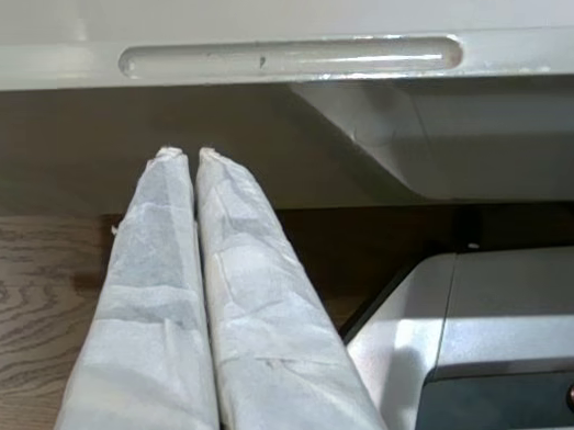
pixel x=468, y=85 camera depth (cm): 28.8
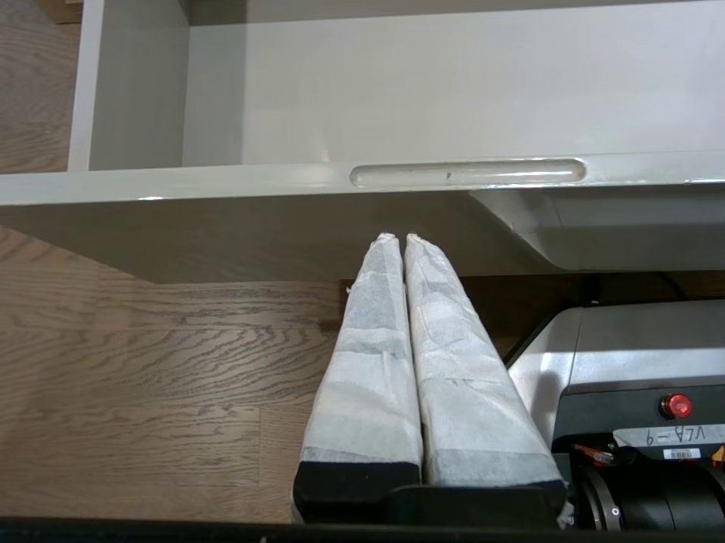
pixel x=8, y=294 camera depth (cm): 90.0
